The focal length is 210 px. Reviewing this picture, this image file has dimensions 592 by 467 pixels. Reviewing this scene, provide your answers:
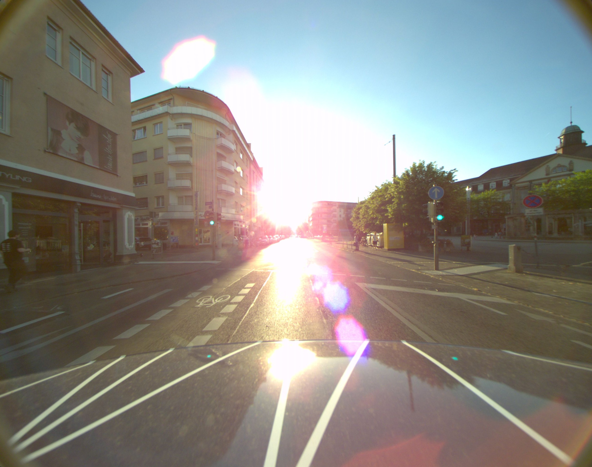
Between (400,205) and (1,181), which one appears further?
(400,205)

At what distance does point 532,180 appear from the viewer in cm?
6616

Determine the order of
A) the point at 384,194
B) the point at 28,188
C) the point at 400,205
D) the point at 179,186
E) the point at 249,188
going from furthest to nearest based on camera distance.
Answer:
the point at 249,188
the point at 179,186
the point at 384,194
the point at 400,205
the point at 28,188

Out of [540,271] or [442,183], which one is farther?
[442,183]

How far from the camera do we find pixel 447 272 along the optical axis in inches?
369

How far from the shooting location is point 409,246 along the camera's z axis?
18.1m

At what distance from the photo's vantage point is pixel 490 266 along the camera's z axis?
1040cm

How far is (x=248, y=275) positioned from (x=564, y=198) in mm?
60022

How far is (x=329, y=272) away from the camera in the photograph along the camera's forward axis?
360 inches

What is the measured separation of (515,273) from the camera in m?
7.84

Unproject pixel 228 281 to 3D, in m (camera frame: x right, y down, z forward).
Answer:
(-2.56, 1.71, 7.76)

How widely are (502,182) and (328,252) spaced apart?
91.2 meters

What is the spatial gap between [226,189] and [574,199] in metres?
59.0

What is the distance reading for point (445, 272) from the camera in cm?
923

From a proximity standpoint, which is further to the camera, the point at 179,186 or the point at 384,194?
the point at 179,186

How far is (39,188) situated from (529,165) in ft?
368

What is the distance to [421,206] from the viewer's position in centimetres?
1670

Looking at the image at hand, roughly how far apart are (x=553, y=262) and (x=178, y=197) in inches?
1334

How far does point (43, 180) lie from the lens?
750 centimetres

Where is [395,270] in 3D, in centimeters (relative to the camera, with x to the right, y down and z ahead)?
(491, 173, 1037)

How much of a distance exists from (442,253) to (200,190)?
1062 inches

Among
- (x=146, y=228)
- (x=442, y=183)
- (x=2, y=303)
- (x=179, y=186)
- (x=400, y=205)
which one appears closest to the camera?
(x=2, y=303)

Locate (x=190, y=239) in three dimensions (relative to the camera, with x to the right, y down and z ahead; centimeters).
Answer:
(-1424, 49, 2774)
